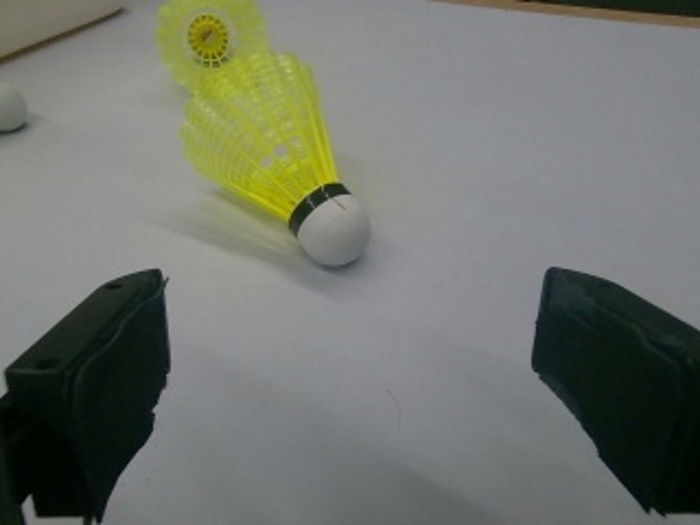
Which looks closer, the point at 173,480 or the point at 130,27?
the point at 173,480

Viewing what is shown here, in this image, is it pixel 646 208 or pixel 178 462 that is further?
pixel 646 208

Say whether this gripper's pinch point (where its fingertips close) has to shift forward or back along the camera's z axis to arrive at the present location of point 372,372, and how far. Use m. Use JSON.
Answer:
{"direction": "forward", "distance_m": 0.035}

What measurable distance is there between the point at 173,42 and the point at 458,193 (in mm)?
191

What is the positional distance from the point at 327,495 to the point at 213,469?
0.102 ft

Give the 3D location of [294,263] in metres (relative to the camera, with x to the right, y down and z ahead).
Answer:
(-0.022, 0.000, 0.182)

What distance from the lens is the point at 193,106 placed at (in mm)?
176

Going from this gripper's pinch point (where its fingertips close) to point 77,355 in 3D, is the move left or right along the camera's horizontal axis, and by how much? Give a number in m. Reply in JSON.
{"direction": "left", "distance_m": 0.035}

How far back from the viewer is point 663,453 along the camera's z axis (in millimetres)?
71

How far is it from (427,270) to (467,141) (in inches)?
3.83

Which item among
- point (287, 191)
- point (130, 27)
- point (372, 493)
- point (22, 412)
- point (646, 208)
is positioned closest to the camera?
point (22, 412)

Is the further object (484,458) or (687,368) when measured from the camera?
(484,458)

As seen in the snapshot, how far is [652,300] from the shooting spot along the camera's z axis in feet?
0.559

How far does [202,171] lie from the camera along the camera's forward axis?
0.192 m

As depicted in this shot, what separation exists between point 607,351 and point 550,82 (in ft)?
0.854

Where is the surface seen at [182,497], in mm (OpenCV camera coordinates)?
(-43, 61, 119)

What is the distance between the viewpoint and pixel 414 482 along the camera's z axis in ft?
0.408

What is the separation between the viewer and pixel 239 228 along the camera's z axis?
197 millimetres

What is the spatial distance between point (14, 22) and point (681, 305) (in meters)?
0.433

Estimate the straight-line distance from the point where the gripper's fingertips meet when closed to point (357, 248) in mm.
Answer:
59

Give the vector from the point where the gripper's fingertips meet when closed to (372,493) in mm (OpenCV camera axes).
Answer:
(7, 52, 9)

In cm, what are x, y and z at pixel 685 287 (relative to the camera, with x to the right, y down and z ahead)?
(11.7, 0.9, 17.5)

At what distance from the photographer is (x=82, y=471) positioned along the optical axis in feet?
0.194

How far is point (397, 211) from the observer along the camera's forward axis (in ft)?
0.673

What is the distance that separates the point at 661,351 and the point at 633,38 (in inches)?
14.06

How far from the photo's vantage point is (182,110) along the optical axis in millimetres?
275

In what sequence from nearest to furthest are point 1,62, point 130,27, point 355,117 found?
1. point 355,117
2. point 1,62
3. point 130,27
